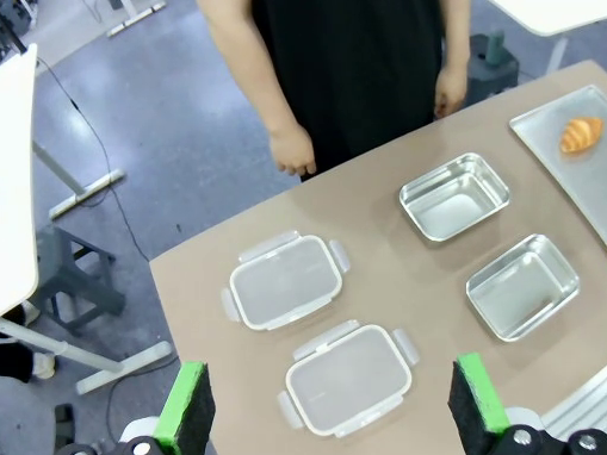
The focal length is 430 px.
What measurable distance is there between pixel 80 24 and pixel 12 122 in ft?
8.463

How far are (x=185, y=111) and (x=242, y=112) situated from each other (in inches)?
13.74

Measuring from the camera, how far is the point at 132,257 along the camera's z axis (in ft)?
6.272

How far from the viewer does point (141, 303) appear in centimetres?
180.0

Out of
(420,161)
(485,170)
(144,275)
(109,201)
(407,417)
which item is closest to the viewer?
(407,417)

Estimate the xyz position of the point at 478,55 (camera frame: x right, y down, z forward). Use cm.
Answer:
(70.5, -71.6, 157.7)

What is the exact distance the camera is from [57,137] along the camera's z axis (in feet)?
7.932

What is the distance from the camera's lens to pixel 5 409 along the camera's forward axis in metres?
1.678

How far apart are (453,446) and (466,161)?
1.672 ft

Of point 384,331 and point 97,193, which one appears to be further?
point 97,193

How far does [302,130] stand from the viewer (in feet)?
2.657

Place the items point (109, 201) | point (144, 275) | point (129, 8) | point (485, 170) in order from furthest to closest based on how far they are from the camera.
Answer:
point (129, 8) > point (109, 201) > point (144, 275) > point (485, 170)

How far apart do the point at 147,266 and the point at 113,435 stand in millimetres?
767

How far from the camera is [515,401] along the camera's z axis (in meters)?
0.601

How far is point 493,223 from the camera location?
0.749m

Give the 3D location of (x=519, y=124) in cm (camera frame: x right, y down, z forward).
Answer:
(46.5, -23.0, 84.2)

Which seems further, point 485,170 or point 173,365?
point 173,365

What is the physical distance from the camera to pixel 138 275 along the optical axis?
1.862 m

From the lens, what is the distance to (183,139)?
2.179 metres

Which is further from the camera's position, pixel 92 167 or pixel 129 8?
pixel 129 8

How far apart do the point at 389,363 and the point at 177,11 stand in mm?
3047

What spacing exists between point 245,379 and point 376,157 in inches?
19.40

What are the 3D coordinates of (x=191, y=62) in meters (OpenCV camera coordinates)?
(-0.699, -1.019, 2.486)
